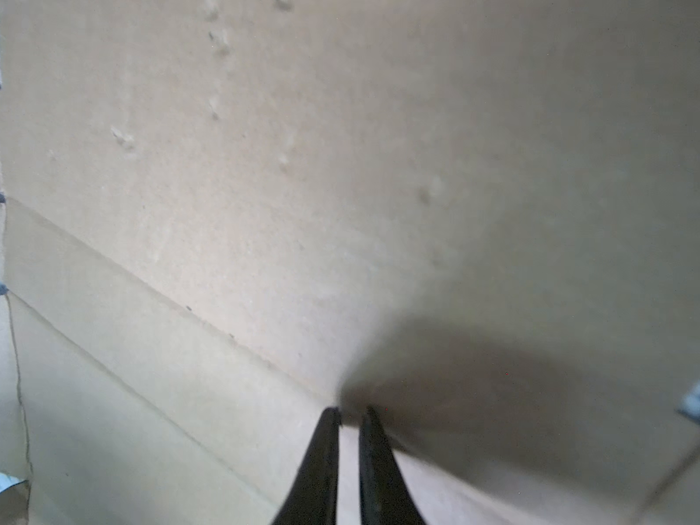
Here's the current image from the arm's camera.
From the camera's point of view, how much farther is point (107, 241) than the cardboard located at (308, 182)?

4.2 centimetres

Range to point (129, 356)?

13.8 centimetres

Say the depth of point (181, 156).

10.0 centimetres

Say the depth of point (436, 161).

7.1 centimetres

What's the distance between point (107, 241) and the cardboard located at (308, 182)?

10.2 centimetres

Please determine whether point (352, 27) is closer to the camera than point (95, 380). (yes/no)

yes

